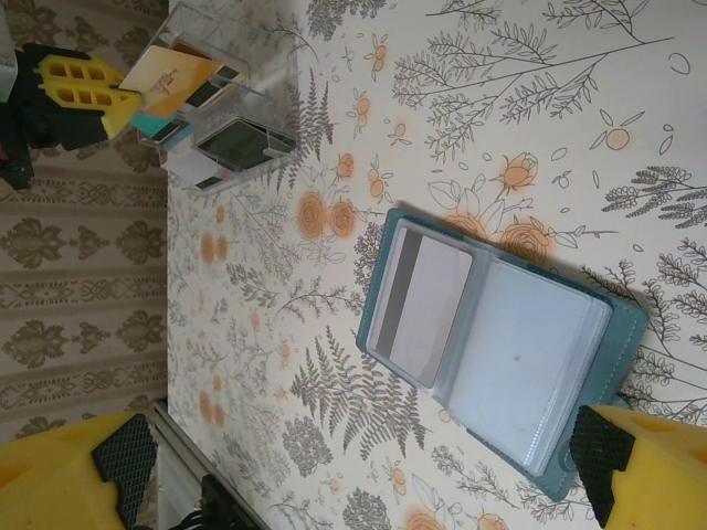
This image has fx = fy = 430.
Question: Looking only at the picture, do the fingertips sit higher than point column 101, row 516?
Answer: Yes.

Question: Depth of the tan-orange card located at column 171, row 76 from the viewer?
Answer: That's 31.8 cm.

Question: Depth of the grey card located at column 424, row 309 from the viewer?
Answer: That's 26.1 cm.

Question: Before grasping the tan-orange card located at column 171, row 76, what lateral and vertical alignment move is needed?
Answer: The move is 13.6 cm to the left and 6.4 cm up.

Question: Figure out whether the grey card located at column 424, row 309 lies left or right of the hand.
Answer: I'm going with right.

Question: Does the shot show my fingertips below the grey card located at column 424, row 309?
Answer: Yes.

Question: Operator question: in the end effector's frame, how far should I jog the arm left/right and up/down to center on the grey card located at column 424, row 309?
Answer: The in-plane displacement from the gripper axis to the grey card located at column 424, row 309 amounts to 4.1 cm to the right and 6.3 cm down.

